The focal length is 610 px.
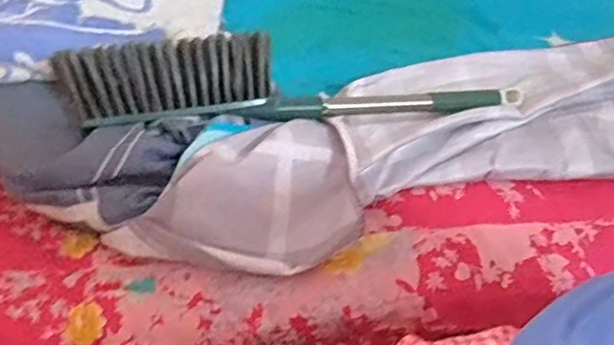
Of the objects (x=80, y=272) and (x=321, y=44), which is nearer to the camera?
(x=80, y=272)

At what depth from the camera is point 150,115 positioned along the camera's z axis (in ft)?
1.89

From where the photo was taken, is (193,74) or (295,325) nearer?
(295,325)

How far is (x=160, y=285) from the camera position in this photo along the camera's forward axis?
53.6cm

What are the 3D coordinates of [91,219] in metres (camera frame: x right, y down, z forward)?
(-0.192, 0.042, 0.544)

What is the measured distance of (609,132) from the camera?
0.63m

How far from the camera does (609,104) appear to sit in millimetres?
667

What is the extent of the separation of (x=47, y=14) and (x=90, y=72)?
0.528 feet

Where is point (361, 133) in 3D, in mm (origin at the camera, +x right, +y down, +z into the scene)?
(55, -40, 619)

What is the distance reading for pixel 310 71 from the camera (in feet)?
2.65

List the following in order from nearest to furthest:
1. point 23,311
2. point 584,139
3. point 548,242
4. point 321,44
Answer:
point 23,311
point 548,242
point 584,139
point 321,44

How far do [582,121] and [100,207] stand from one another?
19.44 inches

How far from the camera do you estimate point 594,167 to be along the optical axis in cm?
60.0

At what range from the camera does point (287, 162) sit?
1.847 ft

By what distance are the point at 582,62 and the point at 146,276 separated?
561mm

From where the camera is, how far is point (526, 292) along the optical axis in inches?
21.20

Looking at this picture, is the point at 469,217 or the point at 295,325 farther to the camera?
the point at 469,217

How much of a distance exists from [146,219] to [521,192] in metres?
0.36

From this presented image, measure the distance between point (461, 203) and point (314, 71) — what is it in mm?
303

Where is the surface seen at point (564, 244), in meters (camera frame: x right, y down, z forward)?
(0.236, 0.065, 0.559)

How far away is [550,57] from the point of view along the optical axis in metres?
0.75

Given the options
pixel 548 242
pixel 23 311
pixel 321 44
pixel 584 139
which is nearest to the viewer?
pixel 23 311

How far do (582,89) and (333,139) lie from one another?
31.2cm
